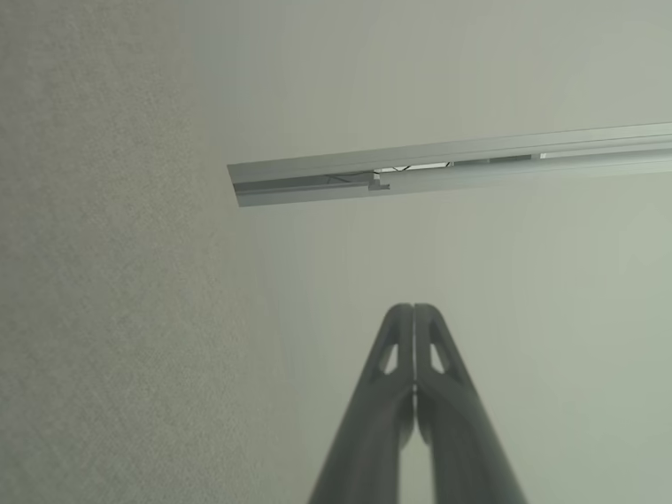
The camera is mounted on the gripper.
So which is further, the rail located at <562, 156> or the point at <110, 188>?
the rail located at <562, 156>
Can you tell if the point at <21, 472> is more than 280 millimeters away from the camera?
no
At what distance from the camera does the point at <376, 114> appear?
661 millimeters
Is the point at <84, 39> less than 100 millimeters out from the lens?
no
From this vantage point, how far off is the point at <304, 65>?
648 millimeters
So how far is the point at <376, 114> from the rail located at <562, 156>?
304 millimeters
